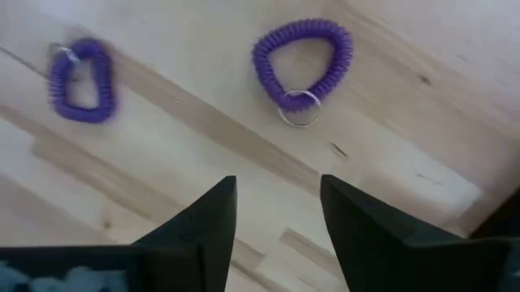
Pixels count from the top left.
The gripper's vertical error to the coiled purple keychain at (x=309, y=28), expressed in its own frame, is 6.5 cm up.
To be in line with the coiled purple keychain at (x=309, y=28), the fingertips should slide 1.7 cm right.
